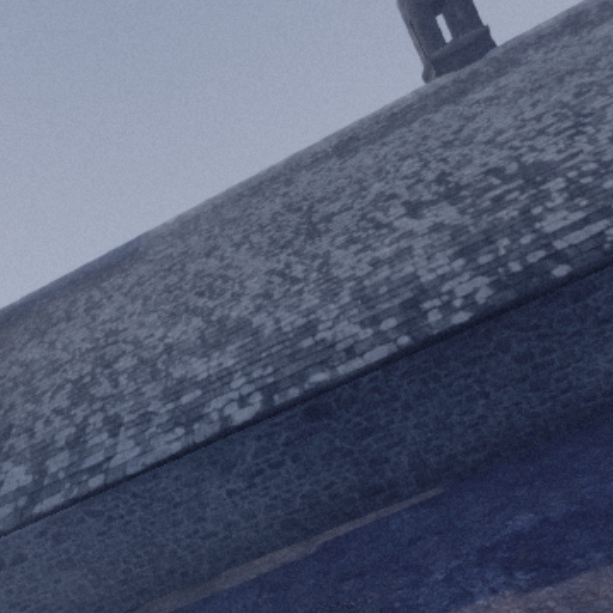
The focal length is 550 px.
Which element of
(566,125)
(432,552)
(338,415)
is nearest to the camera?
(432,552)

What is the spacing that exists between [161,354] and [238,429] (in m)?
3.62

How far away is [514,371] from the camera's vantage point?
10836mm

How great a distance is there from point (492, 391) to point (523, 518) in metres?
3.05

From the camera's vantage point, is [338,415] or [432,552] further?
[338,415]

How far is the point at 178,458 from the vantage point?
37.1 ft

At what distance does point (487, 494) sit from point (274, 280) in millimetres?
7100

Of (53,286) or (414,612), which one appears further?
(53,286)

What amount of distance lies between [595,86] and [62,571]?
1726 centimetres

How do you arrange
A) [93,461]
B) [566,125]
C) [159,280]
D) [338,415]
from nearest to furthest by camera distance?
[338,415], [93,461], [566,125], [159,280]

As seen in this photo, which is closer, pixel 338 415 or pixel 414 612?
pixel 414 612

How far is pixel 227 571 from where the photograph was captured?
11322 mm

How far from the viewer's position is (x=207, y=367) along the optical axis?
12679 mm

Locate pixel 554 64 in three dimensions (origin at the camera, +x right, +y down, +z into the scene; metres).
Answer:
(6.64, -6.42, 15.93)

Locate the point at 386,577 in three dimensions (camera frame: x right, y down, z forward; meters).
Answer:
(1.26, 4.29, 8.22)

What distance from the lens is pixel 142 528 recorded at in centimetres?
1156

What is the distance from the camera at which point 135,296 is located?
1591cm

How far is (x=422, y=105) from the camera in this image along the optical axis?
672 inches

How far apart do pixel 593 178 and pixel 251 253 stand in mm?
8178

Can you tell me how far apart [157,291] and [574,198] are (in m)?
10.6

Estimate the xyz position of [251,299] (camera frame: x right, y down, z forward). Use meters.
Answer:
(-1.39, -0.10, 13.71)

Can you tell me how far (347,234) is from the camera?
14.0m

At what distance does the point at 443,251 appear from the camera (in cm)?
1228
